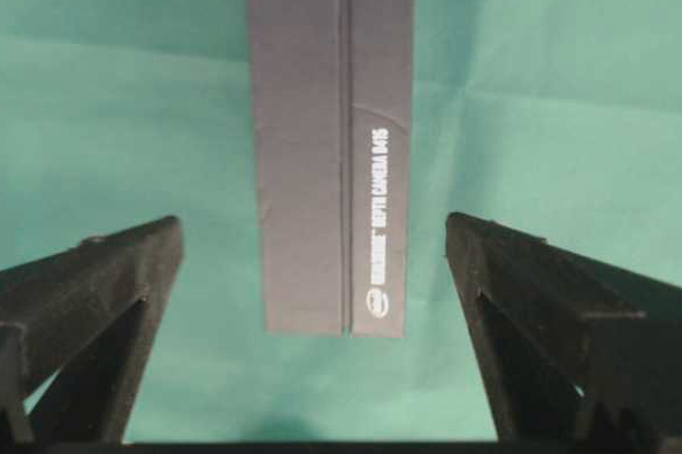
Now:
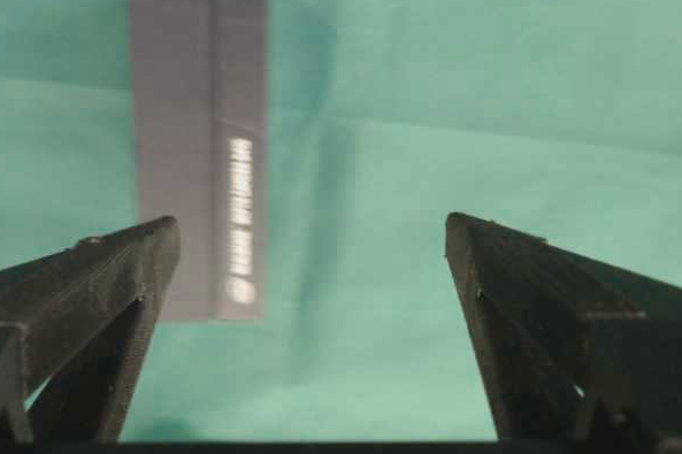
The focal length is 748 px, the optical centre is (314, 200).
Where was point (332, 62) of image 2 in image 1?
[480, 26]
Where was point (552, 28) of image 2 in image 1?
out of view
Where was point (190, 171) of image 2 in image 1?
[316, 165]
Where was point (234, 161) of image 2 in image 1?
[370, 154]
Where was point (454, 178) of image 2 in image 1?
[624, 164]
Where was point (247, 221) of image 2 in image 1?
[384, 224]
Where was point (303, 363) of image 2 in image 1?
[432, 368]
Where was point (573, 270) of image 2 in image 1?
on the gripper
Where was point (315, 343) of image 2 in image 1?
[448, 346]
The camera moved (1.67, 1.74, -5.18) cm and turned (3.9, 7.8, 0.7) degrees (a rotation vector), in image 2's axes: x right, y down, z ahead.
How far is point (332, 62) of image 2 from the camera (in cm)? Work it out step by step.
Same point in image 1: (480, 26)
Lens distortion: small
Without the rotation = (480, 26) rotated by (-3.9, -7.8, -0.7) degrees = (372, 81)
Disparity in x = 372 - 332 = 40 px
Pixels from centre = 372 - 314 = 58 px
Depth = (focal length × move right - pixels from centre × move ahead) / disparity = (748 × 1.67 - 58 × (-5.18)) / 40 = (1249.16 - (-300.44)) / 40 = 1549.6 / 40 = 38.7 cm
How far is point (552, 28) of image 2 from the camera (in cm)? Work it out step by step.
Same point in image 1: out of view, so can't triangulate
Depth by eye ≈ 38.2 cm
